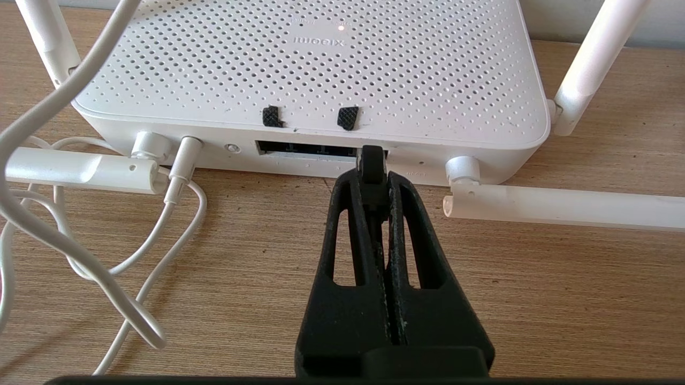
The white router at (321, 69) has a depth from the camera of 143 millimeters.
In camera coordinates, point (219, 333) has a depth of 131 millimeters.
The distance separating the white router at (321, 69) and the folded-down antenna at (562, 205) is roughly 109 millimeters.
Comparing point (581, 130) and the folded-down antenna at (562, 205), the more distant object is point (581, 130).
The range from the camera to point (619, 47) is 130 millimeters.
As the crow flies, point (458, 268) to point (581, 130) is 107 millimeters.
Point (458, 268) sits 147 millimeters from the camera.
